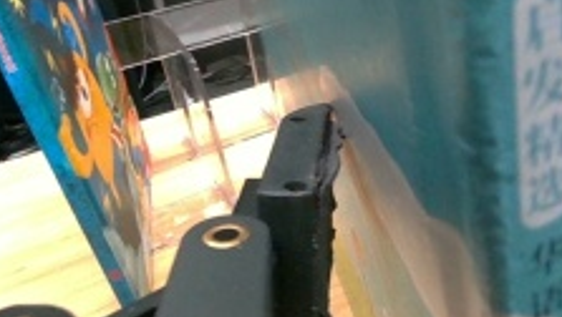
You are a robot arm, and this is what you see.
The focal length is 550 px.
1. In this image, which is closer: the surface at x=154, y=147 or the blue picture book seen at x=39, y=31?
the blue picture book seen at x=39, y=31
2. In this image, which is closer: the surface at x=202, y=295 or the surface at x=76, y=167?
the surface at x=202, y=295
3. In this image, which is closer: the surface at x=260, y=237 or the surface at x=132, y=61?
the surface at x=260, y=237
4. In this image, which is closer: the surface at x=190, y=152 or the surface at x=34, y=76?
the surface at x=34, y=76
